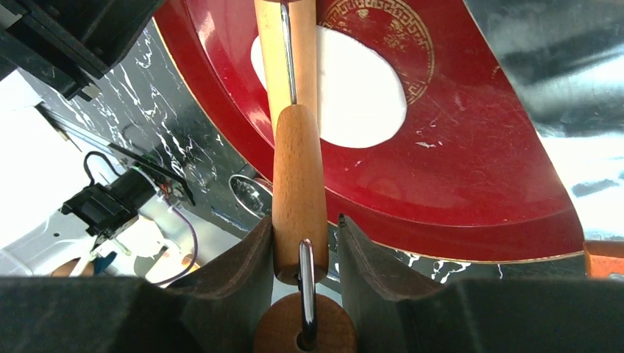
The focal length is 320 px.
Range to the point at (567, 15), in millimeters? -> 118
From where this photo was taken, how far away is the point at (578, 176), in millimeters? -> 137
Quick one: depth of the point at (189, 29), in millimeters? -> 234
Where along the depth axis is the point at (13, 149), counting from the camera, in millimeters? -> 640
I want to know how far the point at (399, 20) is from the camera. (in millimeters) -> 154
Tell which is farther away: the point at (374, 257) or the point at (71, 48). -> point at (71, 48)
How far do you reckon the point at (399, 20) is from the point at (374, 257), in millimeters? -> 120
